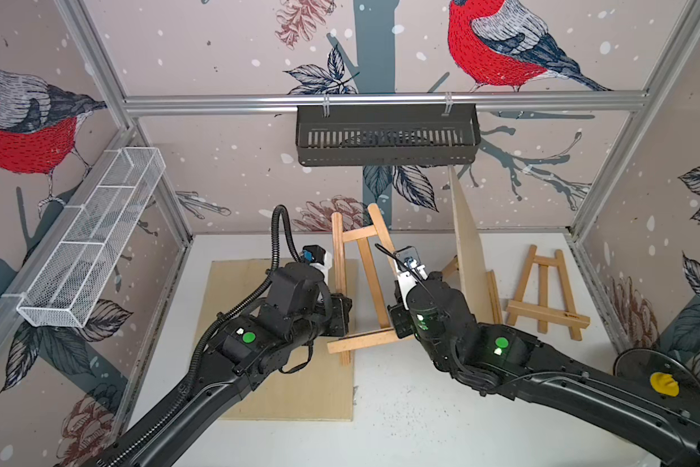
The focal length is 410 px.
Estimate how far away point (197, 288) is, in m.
1.113
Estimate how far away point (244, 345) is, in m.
0.504
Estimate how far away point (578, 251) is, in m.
1.231
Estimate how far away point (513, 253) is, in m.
1.159
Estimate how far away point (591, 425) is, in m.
0.479
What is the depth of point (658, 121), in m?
0.945
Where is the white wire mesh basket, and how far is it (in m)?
(61, 295), 0.706 m
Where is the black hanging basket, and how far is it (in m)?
(333, 135), 1.078 m
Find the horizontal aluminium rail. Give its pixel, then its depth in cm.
(448, 105), 91.7 cm
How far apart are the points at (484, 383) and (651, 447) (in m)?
0.177
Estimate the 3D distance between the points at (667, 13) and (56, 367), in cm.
136.9
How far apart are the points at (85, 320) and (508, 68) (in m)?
0.971
